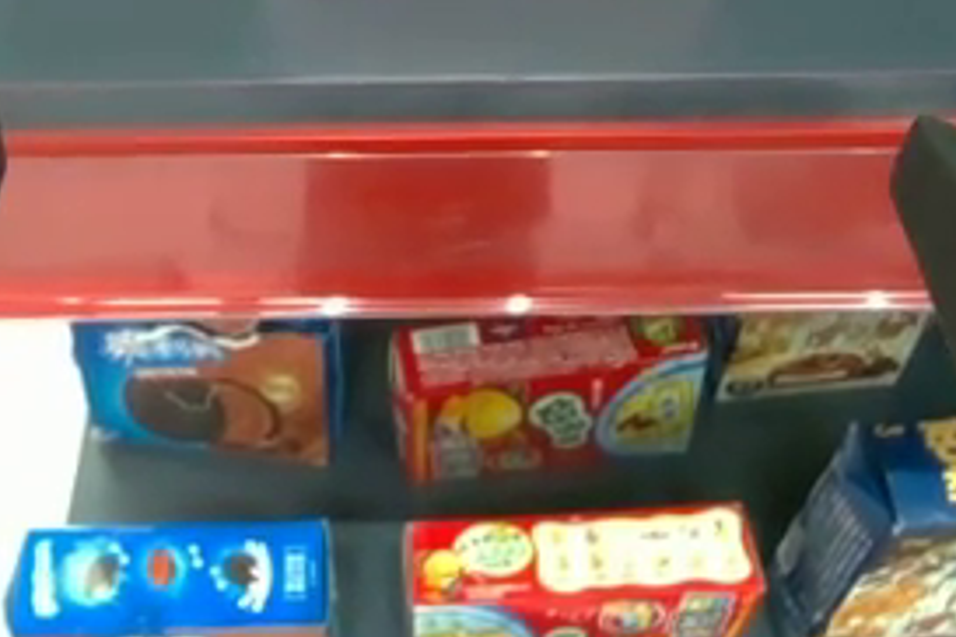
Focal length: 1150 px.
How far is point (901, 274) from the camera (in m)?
0.221
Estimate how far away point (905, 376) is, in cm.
61.5
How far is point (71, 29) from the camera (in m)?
0.228
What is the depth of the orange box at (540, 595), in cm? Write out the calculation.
True size ≈ 15.1 cm
Edge pixels: (413, 604), (762, 581)
Size in the image = √((762 − 413)² + (604 − 581)²) = 350 px
Depth = focal length × true size / size in the image = 1150 × 15.1 / 350 = 49.6 cm
